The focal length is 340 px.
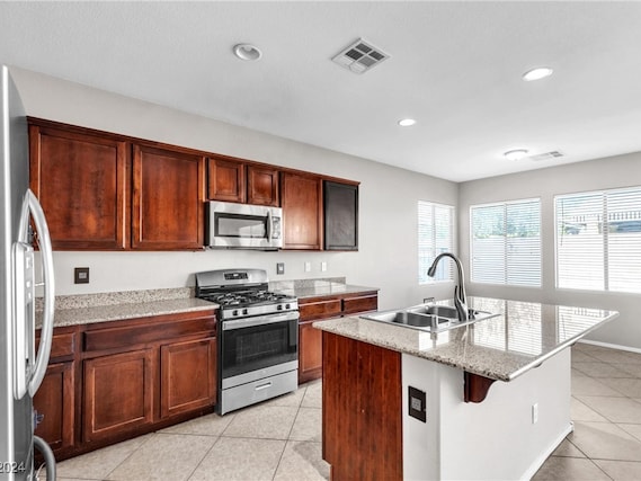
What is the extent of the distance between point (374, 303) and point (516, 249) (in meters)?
3.21

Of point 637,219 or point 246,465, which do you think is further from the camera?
point 637,219

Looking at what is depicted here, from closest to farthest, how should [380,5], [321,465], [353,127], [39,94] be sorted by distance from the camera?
[380,5] < [321,465] < [39,94] < [353,127]

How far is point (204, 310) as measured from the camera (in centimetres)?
277

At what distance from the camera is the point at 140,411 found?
8.09 ft

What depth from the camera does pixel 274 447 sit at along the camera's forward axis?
238 cm

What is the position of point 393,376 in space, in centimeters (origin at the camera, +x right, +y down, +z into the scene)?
(35, 66, 166)

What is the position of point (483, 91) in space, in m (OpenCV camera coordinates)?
(1.36, -1.24, 2.85)

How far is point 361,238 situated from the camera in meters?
4.87

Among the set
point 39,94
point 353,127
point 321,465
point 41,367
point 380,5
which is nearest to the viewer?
point 41,367

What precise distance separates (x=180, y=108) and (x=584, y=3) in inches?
120

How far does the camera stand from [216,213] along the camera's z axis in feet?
10.3

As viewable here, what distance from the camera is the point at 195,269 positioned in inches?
131

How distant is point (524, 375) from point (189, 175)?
291 centimetres

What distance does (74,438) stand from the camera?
2.21 meters

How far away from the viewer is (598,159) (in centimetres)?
490

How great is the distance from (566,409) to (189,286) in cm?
323

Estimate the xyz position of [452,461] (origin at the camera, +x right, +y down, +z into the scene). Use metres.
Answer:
(0.59, 0.99, 1.54)

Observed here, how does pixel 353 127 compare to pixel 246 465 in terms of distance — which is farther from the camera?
pixel 353 127

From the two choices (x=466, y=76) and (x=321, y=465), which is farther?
(x=466, y=76)

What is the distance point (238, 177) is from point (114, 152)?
3.45ft

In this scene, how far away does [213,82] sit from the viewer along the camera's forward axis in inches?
106

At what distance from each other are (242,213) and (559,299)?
4982mm
